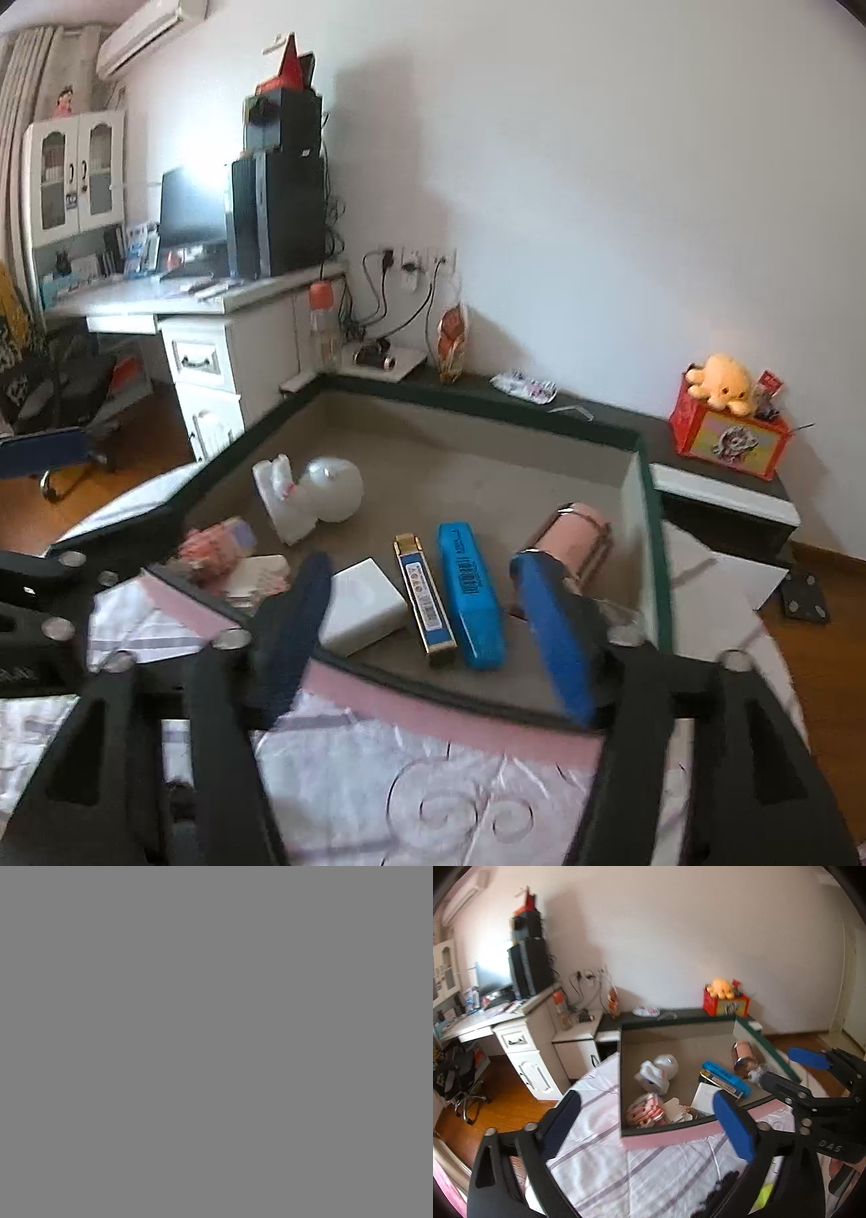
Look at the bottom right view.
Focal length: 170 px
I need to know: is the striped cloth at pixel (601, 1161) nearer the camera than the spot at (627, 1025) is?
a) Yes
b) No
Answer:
a
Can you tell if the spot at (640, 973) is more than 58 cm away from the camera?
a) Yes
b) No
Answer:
a
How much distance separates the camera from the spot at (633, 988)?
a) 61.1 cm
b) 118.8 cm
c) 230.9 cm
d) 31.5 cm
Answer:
b
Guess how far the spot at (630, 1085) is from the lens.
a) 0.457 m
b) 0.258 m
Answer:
b
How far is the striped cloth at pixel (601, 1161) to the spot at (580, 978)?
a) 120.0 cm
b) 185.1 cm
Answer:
a
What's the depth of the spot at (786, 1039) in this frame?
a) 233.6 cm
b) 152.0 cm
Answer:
b
